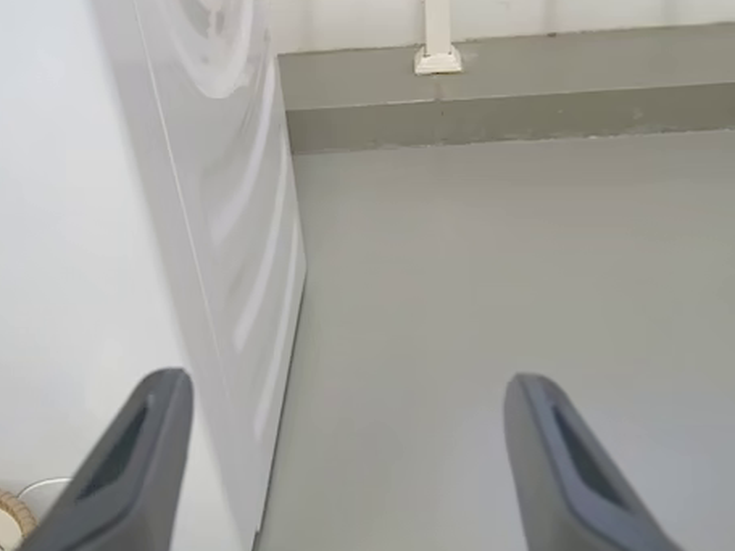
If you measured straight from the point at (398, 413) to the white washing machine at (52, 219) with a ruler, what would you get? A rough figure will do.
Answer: 41 cm
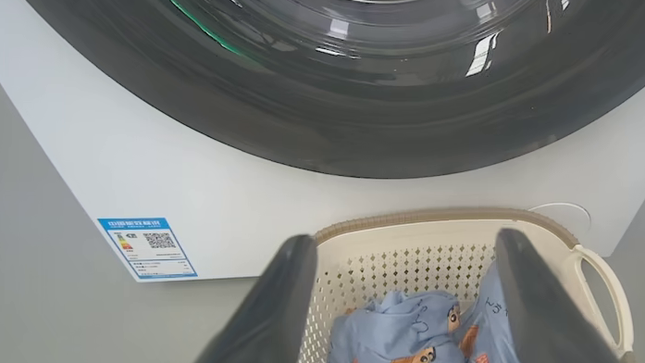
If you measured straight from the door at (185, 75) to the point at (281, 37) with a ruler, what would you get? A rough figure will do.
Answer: 7 cm
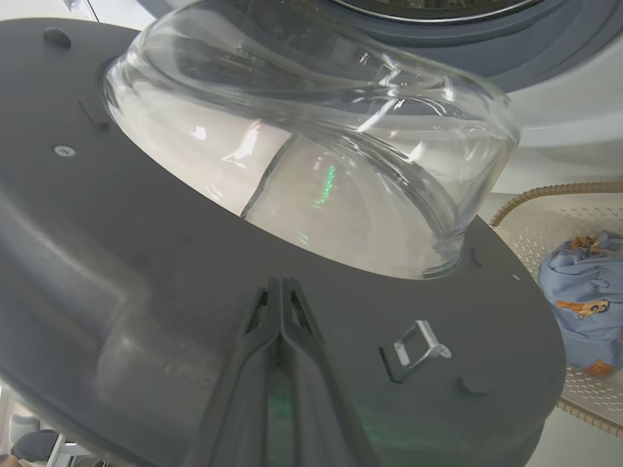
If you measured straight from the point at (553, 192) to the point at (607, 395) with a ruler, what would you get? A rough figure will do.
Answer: 23 cm
